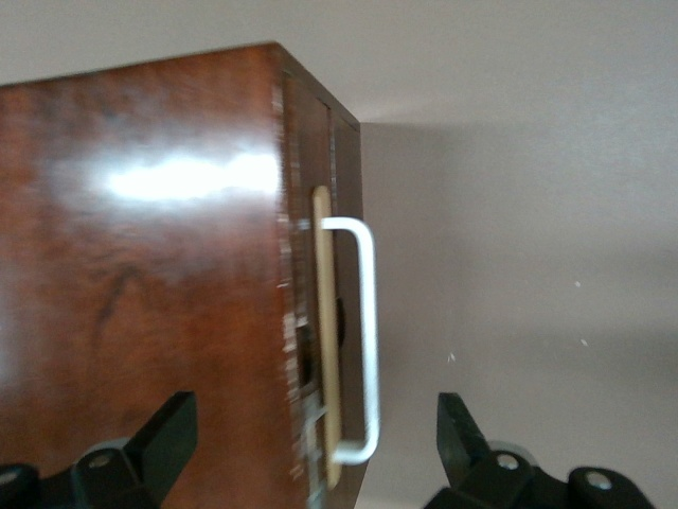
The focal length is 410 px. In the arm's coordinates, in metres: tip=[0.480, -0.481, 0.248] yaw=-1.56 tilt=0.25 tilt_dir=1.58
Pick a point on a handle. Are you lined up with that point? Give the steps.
Handle: at (366, 329)
Going straight down, the gripper lands at: (367, 341)
Error right in the image ≈ -0.001 m
Error up in the image ≈ 0.008 m
Image right, in the arm's axes = (cos(yaw), sin(yaw)) = (cos(-1.56), sin(-1.56)) = (0.011, -1.000)
Image up, in the arm's axes = (-sin(yaw), cos(yaw)) = (1.000, 0.011)
Move = error right × image right + error up × image up = -0.001 × (0.011, -1.000) + 0.008 × (1.000, 0.011) = (0.008, 0.001) m
Goal = tip + move = (0.480, -0.481) + (0.008, 0.001) = (0.488, -0.480) m
Distance to move = √(0.008² + 0.001²) = 0.008 m
Lined up (within 0.02 m)? 0.008 < 0.02, so yes
